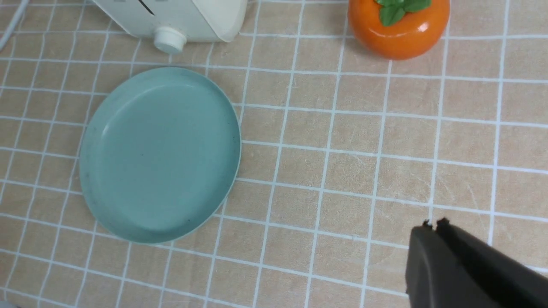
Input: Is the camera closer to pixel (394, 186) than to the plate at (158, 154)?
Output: yep
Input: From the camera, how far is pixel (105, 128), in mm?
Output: 441 mm
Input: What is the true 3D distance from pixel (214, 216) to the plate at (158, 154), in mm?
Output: 96 mm
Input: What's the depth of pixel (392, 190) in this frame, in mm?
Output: 354 mm
